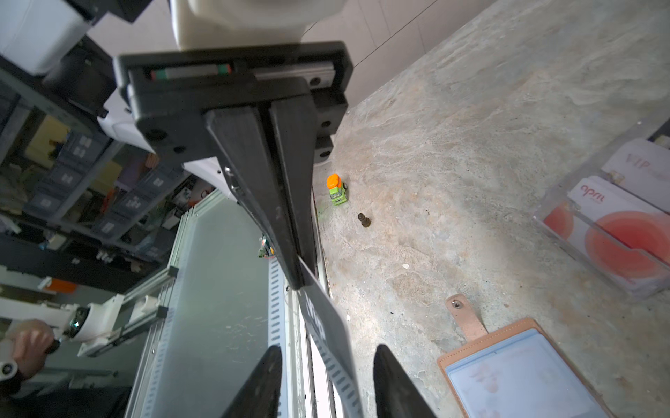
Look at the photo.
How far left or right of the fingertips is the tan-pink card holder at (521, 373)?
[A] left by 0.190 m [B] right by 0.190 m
[B] right by 0.190 m
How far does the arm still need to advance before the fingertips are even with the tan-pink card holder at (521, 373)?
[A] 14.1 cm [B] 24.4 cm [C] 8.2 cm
[C] 8.2 cm
